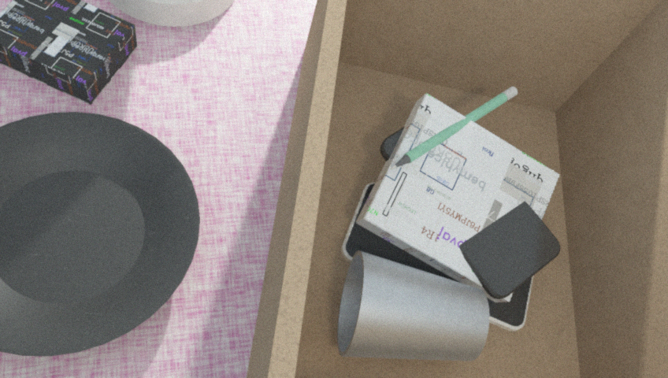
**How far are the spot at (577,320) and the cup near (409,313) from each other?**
17.5 cm

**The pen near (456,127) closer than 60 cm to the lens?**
yes

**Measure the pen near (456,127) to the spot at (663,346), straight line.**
20.1 cm

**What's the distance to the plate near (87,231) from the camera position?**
41.4 cm

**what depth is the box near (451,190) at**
43.4 cm

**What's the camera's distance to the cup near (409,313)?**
36.8 cm

